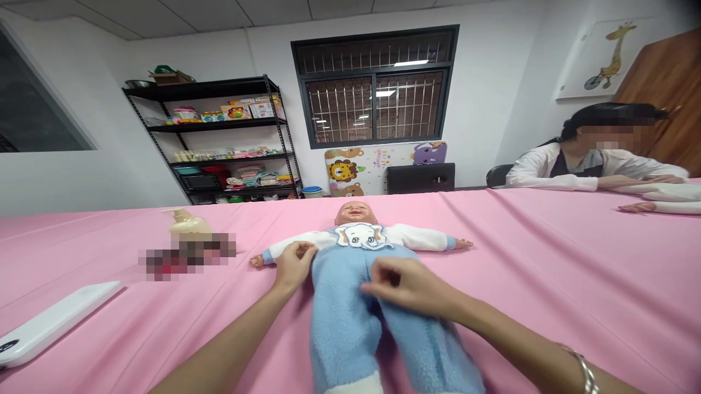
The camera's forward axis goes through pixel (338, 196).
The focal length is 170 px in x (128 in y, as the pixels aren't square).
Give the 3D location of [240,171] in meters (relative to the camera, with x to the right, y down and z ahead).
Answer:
(-1.371, -0.468, 2.433)

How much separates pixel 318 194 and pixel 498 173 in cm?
182.9

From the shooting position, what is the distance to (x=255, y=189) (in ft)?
7.910

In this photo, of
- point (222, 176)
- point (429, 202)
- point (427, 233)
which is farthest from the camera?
point (222, 176)

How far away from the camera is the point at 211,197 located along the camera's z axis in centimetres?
265.1

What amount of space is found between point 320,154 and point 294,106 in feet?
2.449

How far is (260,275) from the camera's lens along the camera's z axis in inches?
14.92

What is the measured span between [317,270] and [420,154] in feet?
8.334

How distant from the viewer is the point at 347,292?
24.0cm

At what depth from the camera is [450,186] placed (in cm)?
252.3

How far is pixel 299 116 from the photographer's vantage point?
205.2 cm

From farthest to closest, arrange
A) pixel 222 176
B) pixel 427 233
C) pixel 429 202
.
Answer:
1. pixel 222 176
2. pixel 429 202
3. pixel 427 233

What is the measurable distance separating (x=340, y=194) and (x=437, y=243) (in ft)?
6.709

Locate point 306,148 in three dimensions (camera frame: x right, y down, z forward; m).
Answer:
(-0.417, -0.811, 2.235)

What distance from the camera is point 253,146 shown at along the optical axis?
2.214 metres

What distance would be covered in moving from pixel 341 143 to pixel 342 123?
1.500 ft

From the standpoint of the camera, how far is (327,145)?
86.80 inches

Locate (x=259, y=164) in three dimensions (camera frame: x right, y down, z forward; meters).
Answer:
(-1.065, -0.575, 2.347)

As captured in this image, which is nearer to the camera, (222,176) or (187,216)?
(187,216)

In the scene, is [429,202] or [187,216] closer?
[187,216]

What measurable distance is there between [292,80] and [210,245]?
7.647 feet

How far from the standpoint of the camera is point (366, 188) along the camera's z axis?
2423 mm
